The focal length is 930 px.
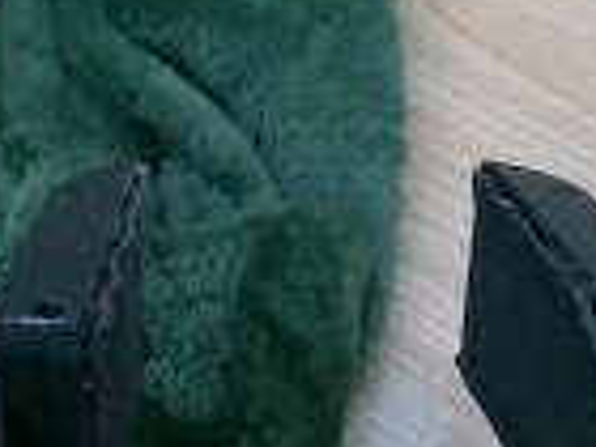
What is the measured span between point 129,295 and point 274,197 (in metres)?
0.054

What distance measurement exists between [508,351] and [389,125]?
56 mm

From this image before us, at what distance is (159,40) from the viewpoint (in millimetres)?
147

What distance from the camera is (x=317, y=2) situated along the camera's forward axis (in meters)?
0.148

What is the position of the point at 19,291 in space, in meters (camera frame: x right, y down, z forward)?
(-0.023, 0.005, 0.073)

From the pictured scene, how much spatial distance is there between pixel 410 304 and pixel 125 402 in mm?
67

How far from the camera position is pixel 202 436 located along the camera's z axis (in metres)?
0.110

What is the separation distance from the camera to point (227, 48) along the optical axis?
0.474 feet

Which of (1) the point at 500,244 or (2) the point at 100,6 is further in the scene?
(2) the point at 100,6

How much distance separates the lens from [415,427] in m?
0.139

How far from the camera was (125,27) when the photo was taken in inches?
5.86

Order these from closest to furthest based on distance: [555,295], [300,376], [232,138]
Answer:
1. [555,295]
2. [300,376]
3. [232,138]

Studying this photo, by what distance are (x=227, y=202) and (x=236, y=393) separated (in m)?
0.035

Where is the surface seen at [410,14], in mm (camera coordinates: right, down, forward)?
(21, -39, 173)

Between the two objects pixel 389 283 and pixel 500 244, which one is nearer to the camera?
pixel 500 244

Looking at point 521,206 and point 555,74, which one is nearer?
point 521,206

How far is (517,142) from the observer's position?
159mm

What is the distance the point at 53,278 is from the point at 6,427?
13 millimetres

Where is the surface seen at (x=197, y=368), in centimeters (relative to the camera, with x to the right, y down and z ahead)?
(-1.3, 1.8, 11.5)

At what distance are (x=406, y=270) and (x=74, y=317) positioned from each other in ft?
0.286

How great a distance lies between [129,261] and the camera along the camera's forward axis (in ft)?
0.279

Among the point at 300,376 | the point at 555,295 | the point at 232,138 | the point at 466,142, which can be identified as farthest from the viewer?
the point at 466,142

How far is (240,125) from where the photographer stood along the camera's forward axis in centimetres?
14.1
